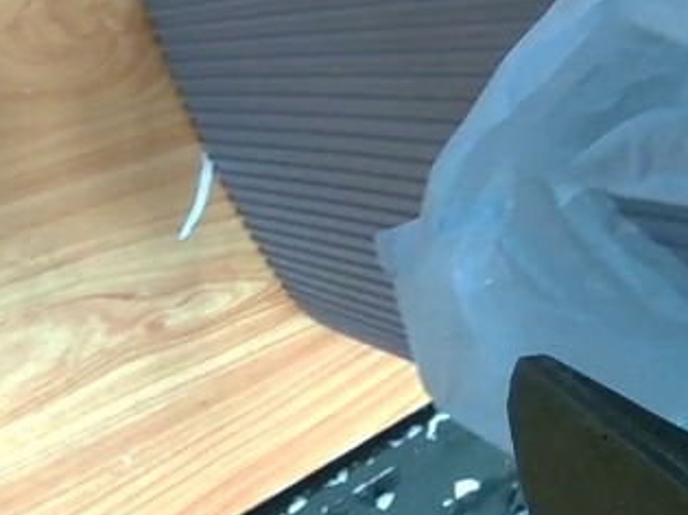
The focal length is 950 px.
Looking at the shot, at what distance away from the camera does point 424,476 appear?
37.3 centimetres

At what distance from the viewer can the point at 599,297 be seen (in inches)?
6.48

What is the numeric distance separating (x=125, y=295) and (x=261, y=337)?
0.176 feet

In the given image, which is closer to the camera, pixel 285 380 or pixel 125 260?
pixel 125 260

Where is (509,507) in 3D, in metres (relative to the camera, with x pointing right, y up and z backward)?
(0.068, -0.105, -0.405)

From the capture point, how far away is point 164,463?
293 millimetres

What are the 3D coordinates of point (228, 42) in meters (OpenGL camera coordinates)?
(-0.030, 0.055, -0.240)

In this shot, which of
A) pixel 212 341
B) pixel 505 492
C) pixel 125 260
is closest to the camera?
pixel 125 260

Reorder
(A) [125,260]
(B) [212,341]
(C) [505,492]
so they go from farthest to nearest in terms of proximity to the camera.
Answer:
(C) [505,492], (B) [212,341], (A) [125,260]

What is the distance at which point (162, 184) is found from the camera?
0.915 feet

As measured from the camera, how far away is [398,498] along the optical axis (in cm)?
36.4

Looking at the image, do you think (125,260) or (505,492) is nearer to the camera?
(125,260)

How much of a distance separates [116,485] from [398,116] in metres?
0.149

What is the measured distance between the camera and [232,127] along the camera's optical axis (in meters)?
0.264

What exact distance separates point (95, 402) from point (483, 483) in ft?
0.611

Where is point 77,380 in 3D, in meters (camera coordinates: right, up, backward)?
(-0.078, -0.036, -0.269)

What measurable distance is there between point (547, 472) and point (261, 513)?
206mm

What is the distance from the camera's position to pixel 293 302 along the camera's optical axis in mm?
318

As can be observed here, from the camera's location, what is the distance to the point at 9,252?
0.820 feet

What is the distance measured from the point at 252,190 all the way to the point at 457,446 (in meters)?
0.160

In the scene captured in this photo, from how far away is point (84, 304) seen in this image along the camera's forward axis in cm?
26.7

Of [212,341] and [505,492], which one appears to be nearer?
[212,341]

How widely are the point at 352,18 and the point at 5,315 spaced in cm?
12.7
